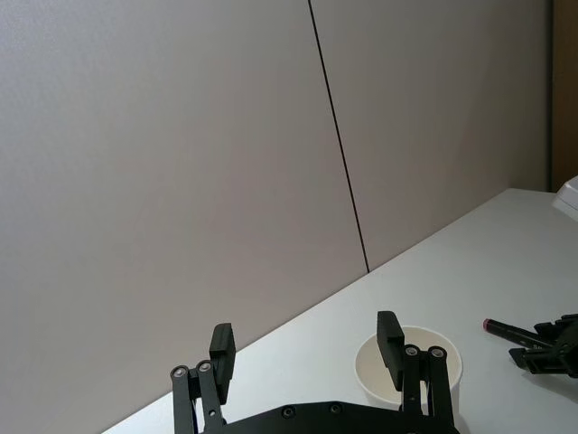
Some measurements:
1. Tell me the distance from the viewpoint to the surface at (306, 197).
About 22.1 inches.
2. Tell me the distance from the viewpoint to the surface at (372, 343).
About 12.4 inches.
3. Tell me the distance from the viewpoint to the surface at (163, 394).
About 19.8 inches.
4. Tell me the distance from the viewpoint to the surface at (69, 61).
About 15.1 inches.
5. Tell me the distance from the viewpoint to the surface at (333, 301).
About 23.5 inches.
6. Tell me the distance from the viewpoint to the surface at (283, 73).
About 20.0 inches.
